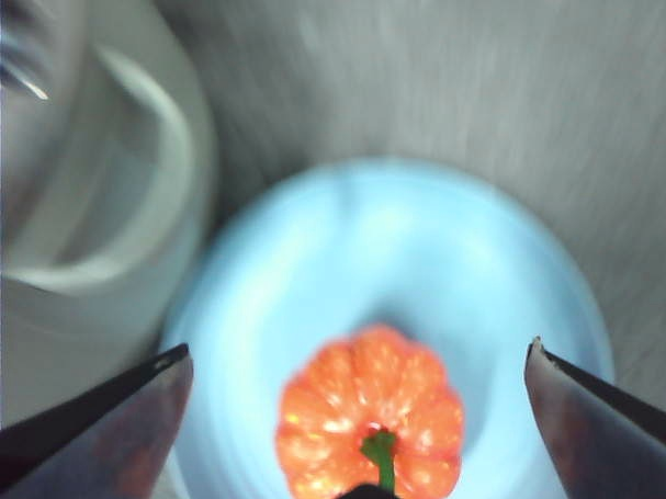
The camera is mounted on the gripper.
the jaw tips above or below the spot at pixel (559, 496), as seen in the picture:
above
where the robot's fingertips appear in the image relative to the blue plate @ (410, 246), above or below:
below
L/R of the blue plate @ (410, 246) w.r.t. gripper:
right
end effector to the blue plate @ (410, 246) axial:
124 mm
